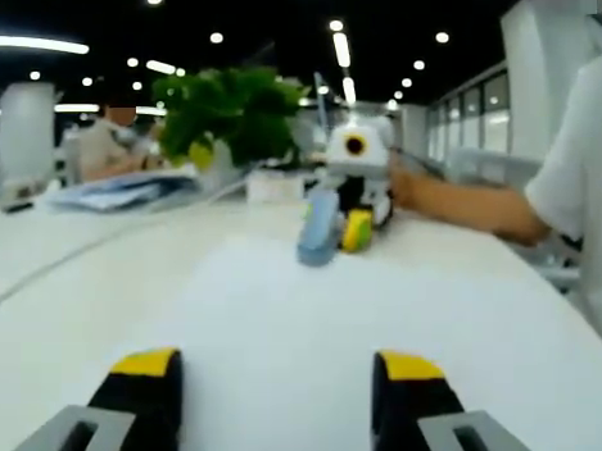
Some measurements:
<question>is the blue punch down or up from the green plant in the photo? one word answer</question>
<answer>down</answer>
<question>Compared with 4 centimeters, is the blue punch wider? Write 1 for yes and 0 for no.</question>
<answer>0</answer>
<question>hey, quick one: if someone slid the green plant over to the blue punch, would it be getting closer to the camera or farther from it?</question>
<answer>closer</answer>
